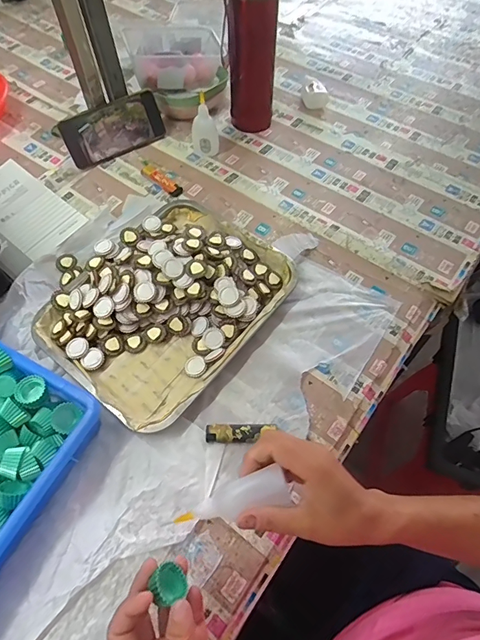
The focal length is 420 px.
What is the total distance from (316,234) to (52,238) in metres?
0.391

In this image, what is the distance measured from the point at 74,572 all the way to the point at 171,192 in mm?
520

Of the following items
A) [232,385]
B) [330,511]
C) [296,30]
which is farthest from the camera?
[296,30]

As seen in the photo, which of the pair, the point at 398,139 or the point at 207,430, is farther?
the point at 398,139

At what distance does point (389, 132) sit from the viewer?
744mm

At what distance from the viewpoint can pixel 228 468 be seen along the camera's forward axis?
46.5 cm

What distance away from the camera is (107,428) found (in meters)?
0.486

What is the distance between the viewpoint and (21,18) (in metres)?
0.966

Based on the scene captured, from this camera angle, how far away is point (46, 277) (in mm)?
590

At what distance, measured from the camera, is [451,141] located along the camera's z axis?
726mm

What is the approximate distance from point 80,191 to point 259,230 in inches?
11.84

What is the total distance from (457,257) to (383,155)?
0.240 meters

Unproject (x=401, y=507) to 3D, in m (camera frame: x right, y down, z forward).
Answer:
(0.144, 0.167, 0.372)

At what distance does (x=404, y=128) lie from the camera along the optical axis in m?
0.751

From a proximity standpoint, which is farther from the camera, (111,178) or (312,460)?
(111,178)

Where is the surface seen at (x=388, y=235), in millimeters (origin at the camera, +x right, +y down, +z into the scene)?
(217, -123, 610)

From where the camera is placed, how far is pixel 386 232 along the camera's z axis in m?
0.613

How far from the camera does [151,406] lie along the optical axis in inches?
19.63

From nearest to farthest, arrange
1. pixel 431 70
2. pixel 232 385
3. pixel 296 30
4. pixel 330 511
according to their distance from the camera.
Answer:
pixel 330 511 < pixel 232 385 < pixel 431 70 < pixel 296 30

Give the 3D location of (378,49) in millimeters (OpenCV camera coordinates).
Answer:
(299, -583, 900)

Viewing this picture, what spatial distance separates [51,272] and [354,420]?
45.7 cm

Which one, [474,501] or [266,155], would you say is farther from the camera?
[266,155]

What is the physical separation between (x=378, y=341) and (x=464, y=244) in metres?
0.215
